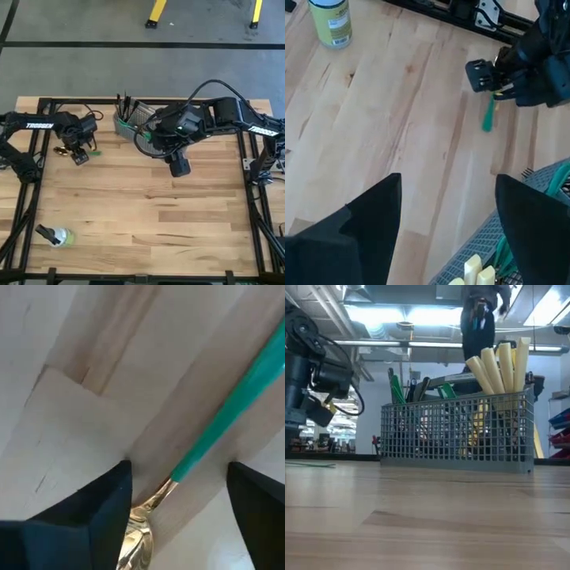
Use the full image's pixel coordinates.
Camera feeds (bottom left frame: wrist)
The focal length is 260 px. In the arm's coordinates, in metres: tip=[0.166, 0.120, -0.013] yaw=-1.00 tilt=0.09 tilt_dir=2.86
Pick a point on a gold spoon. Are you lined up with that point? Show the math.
Gold spoon: at (139, 532)
Going straight down, the gripper lands at: (182, 474)
Error right in the image ≈ -0.018 m
Error up in the image ≈ -0.024 m
Image right, in the arm's axes = (cos(yaw), sin(yaw)) = (cos(-1.00), sin(-1.00)) = (0.540, -0.841)
Image up, in the arm's axes = (-sin(yaw), cos(yaw)) = (0.841, 0.540)
Move = error right * image right + error up * image up = -0.018 * (0.540, -0.841) + (-0.024) * (0.841, 0.540) = (-0.030, 0.002) m
Goal = tip + move = (0.166, 0.120) + (-0.030, 0.002) = (0.136, 0.122) m
Length of the move = sqrt((-0.030)^2 + 0.002^2) = 0.030 m
Lined up (within 0.02 m)? 0.030 >= 0.02, so no
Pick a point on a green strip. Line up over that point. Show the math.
Green strip: at (260, 372)
Going straight down, the gripper lands at: (182, 474)
Error right in the image ≈ 0.023 m
Error up in the image ≈ 0.046 m
Image right, in the arm's axes = (cos(yaw), sin(yaw)) = (cos(-1.00), sin(-1.00)) = (0.540, -0.841)
Image up, in the arm's axes = (-sin(yaw), cos(yaw)) = (0.841, 0.540)
Move = error right * image right + error up * image up = 0.023 * (0.540, -0.841) + 0.046 * (0.841, 0.540) = (0.051, 0.005) m
Goal = tip + move = (0.166, 0.120) + (0.051, 0.005) = (0.217, 0.125) m
Length of the move = sqrt(0.051^2 + 0.005^2) = 0.051 m
Lined up before the move (within 0.02 m)? 0.051 >= 0.02, so no
